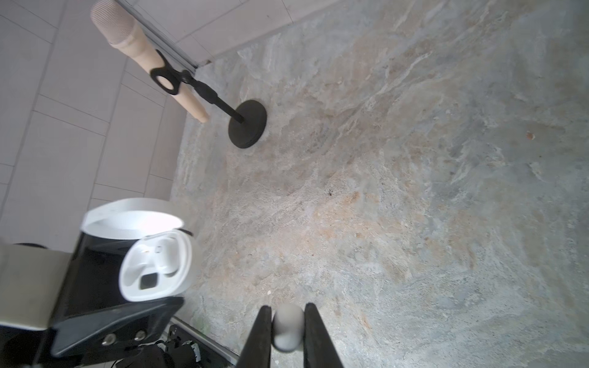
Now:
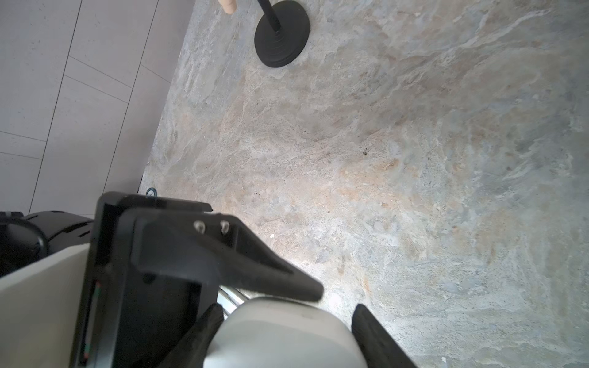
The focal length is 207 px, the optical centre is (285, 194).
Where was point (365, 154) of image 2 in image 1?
[330, 194]
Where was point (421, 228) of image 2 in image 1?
[397, 248]
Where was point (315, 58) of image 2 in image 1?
[274, 132]
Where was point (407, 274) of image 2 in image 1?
[401, 300]
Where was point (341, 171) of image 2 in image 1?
[314, 215]
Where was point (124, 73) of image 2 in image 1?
[136, 183]
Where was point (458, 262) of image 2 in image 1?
[444, 274]
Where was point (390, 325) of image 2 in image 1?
[402, 364]
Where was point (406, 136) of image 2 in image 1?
[358, 170]
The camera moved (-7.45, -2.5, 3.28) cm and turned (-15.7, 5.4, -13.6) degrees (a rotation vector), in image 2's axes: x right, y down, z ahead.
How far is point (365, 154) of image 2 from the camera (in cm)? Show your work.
In image 1: (330, 194)
Lens distortion: small
Without the rotation = (330, 194) rotated by (15.7, -5.4, 13.6) degrees = (317, 145)
Disparity in x = 317 - 365 = -48 px
Pixels from centre = 317 - 285 = 32 px
Depth = (focal length * move right - pixels from centre * move ahead) / disparity = (207 * (-7.45) - 32 * 3.28) / (-48) = (-1542.15 - 104.96) / (-48) = -1647.11 / (-48) = 34.3 cm
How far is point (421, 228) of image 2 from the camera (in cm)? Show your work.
In image 1: (397, 248)
Lens distortion: small
Without the rotation = (397, 248) rotated by (15.7, -5.4, 13.6) degrees = (361, 210)
Disparity in x = 361 - 421 = -60 px
Pixels from centre = 361 - 285 = 76 px
Depth = (focal length * move right - pixels from centre * move ahead) / disparity = (207 * (-7.45) - 76 * 3.28) / (-60) = (-1542.15 - 249.28) / (-60) = -1791.43 / (-60) = 29.9 cm
